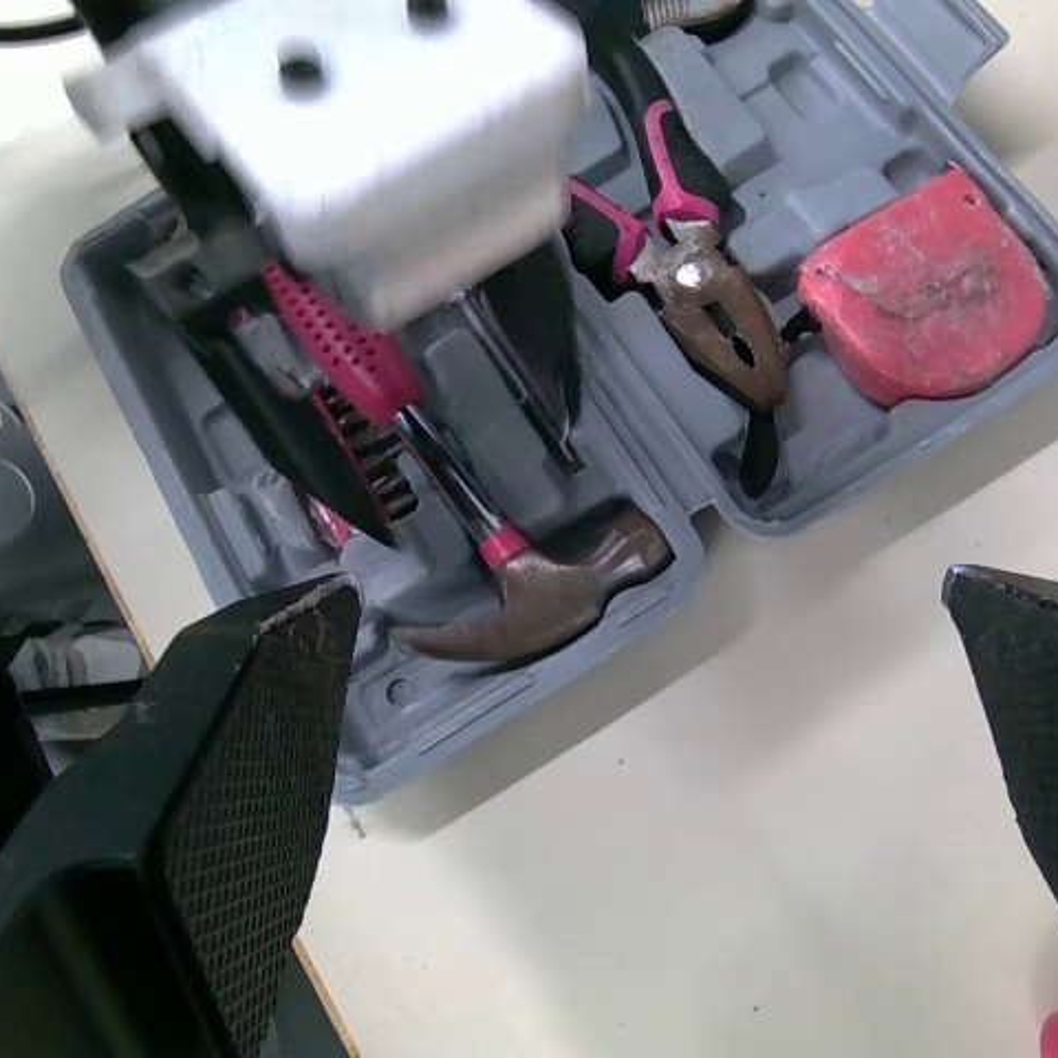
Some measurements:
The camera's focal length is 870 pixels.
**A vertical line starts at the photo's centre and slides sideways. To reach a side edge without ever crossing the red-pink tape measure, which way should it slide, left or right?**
left

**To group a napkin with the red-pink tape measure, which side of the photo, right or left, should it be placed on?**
right

